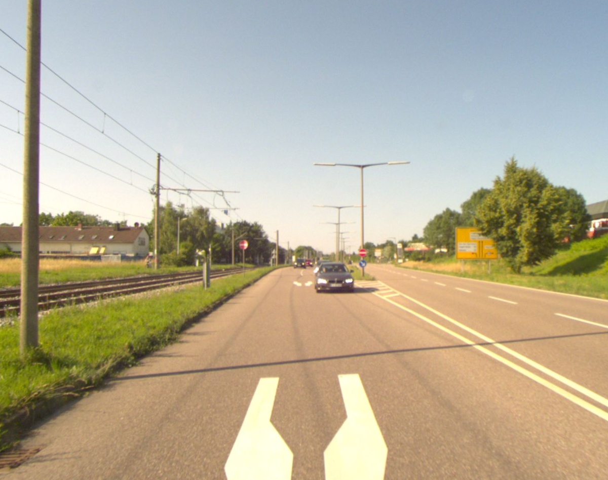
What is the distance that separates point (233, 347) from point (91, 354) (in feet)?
8.89

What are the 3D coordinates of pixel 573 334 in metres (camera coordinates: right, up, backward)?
(5.85, -2.05, -9.72)

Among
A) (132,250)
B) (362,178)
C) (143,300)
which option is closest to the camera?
(143,300)

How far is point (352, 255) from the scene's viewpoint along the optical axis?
34945 millimetres

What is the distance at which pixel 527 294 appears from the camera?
20743mm

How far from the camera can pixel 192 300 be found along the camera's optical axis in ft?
53.7

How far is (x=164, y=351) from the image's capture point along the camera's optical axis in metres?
8.87

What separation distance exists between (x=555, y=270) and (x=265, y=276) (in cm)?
2766

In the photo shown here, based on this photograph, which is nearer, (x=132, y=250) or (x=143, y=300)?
(x=143, y=300)

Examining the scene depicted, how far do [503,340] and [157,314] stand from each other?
27.7 ft

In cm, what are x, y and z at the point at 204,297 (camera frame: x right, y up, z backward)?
(-379, -226, -1793)

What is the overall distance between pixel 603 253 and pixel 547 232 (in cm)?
929

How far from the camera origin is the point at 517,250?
38.1 m

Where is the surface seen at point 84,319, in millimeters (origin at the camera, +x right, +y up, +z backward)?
(-4618, -1687, -9847)

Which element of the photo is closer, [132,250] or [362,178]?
[362,178]

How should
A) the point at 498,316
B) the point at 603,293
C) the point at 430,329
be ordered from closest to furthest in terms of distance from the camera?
1. the point at 430,329
2. the point at 498,316
3. the point at 603,293

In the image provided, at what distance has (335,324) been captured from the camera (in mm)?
12231

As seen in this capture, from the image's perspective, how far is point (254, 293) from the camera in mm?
22372

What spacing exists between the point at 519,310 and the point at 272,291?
1244 cm

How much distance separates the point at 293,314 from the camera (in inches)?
564

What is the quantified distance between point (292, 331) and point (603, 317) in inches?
338

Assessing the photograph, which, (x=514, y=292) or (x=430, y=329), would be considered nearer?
(x=430, y=329)

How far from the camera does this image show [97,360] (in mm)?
7135
